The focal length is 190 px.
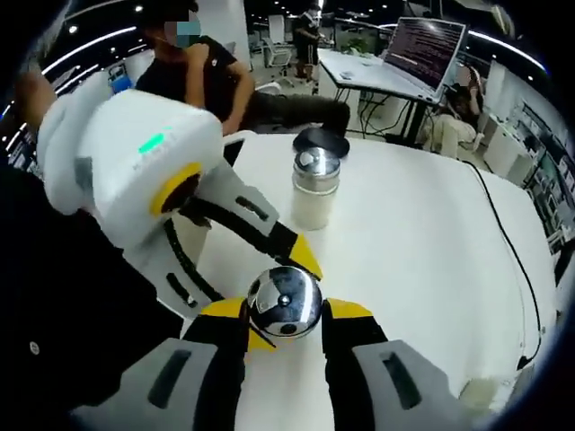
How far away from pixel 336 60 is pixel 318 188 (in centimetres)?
59.7

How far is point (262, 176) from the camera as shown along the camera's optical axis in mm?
286

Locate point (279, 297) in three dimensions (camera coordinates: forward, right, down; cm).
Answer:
(10.2, -0.3, 4.7)

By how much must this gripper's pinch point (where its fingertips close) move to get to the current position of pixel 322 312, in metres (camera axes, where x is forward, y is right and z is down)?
(-0.024, 0.012, 0.004)

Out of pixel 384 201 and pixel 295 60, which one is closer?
pixel 384 201

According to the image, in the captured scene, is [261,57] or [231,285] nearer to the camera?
[231,285]

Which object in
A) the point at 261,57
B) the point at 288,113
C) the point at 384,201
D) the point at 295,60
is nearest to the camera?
the point at 384,201

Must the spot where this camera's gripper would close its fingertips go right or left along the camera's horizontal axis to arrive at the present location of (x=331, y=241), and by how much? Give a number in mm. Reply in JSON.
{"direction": "right", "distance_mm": 44}

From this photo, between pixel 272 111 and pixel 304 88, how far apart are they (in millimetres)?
2547

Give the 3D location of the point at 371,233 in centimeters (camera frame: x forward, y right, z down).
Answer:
(21.9, 10.9, 2.2)

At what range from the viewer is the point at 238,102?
2.006 feet

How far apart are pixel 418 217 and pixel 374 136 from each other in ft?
5.966

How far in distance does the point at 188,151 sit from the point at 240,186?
0.073m

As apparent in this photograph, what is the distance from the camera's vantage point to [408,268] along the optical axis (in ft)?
0.614

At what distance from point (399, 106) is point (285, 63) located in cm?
227.1

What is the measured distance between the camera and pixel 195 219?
13.0cm

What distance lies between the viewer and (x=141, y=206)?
0.049 m

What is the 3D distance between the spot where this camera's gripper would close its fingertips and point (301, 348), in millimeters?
75

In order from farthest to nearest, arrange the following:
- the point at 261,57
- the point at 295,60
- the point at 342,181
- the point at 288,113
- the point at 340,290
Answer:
the point at 261,57
the point at 295,60
the point at 288,113
the point at 342,181
the point at 340,290

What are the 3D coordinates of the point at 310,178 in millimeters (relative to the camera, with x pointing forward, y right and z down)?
(162, 22, -32)

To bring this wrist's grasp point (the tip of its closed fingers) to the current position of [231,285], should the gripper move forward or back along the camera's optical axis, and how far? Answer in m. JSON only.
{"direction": "forward", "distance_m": 0.061}

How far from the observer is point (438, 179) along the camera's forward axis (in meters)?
0.279

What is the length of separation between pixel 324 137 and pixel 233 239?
22.9 cm

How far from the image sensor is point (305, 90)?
8.437 ft

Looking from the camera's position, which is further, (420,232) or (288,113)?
(288,113)

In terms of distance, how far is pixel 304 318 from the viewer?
0.314 ft

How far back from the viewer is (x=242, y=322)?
78mm
